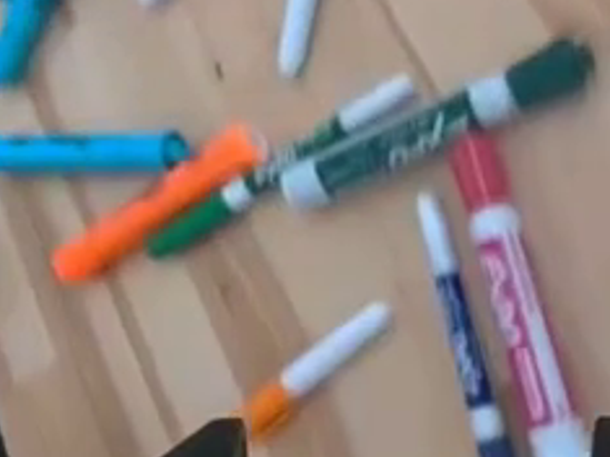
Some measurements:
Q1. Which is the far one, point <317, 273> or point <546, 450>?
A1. point <317, 273>

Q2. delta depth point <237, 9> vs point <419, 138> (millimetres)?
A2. 68

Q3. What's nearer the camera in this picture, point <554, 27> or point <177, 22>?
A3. point <554, 27>

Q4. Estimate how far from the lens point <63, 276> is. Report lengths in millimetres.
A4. 387

